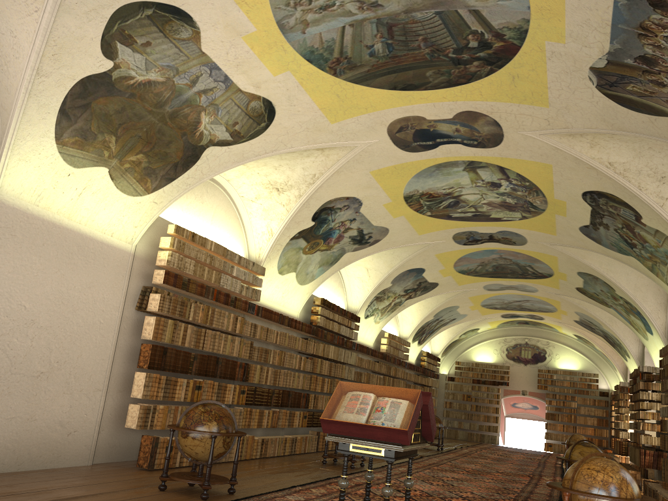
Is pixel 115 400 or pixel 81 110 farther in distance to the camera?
pixel 115 400

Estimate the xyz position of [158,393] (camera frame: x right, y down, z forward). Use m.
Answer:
(-3.48, 2.61, 11.48)

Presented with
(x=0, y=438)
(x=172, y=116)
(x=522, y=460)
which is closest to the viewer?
(x=0, y=438)

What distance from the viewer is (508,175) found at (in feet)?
46.0

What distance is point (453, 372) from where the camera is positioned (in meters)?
38.1

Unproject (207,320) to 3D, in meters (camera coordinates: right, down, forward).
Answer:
(-2.83, 1.31, 12.96)

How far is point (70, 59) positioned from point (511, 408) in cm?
3551

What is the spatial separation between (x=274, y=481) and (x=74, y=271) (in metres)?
5.45

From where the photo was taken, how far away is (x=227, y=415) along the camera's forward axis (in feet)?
30.8

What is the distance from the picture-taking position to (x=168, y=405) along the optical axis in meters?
12.0

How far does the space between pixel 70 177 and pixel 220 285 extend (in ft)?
14.9

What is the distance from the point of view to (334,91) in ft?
35.8

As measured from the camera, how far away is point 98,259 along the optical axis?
35.0 feet

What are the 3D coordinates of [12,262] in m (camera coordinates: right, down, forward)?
(-5.02, 0.01, 9.03)

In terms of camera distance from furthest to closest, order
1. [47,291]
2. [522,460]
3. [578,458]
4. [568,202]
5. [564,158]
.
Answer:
[522,460], [568,202], [578,458], [564,158], [47,291]

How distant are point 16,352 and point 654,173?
39.1ft

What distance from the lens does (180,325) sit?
12.1 m

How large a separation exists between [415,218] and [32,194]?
11.1m

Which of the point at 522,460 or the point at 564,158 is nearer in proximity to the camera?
the point at 564,158

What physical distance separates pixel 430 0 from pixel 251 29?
109 inches

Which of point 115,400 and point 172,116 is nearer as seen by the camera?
point 172,116

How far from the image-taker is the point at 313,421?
60.5ft

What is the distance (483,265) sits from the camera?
2308cm
